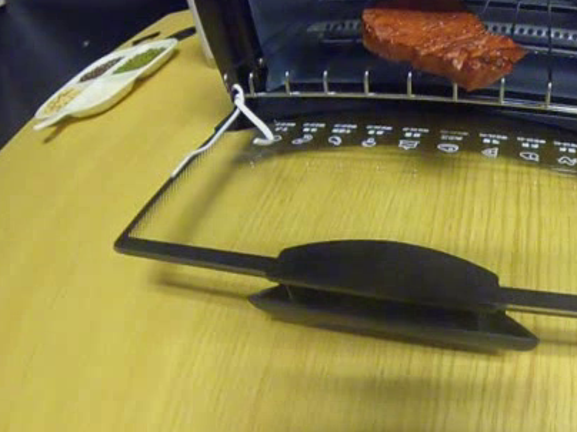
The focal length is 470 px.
**Okay, the spot at (556,431) versus the food at (439,40): which one's closer to the camera? Return JSON.**
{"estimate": "spot at (556,431)"}

**How far is the spot at (139,374) from the food at (439,40), in cm? Return JSON.**
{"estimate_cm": 24.2}

**So how far away from us is the spot at (574,428) in this picture, in cm? Return JSON.**
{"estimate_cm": 12.7}

**How far back from the lens is the spot at (426,223), in cm? Return JSON.**
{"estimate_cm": 22.1}

**What distance is the spot at (312,12) from the camera at, in cm? Return JSON.**
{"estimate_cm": 30.6}

**How far away does the spot at (383,217) sit from the point where this was shot, in cm? Return JSON.**
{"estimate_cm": 23.3}

**What's the camera's distance to the spot at (479,57), in cm? Return JSON.**
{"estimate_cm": 20.1}

**Depth to the spot at (139,374), please. Give it in cm. Return JSON.**
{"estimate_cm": 22.0}

